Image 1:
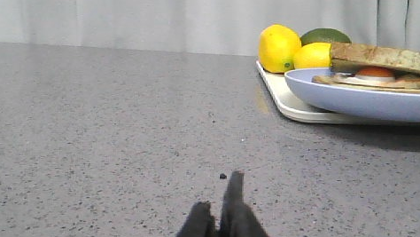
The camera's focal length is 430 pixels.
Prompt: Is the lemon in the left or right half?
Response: right

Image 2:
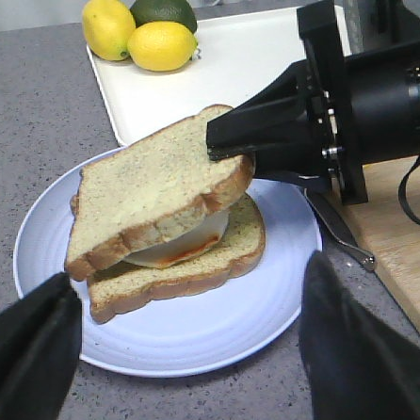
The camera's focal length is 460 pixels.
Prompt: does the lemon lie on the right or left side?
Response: left

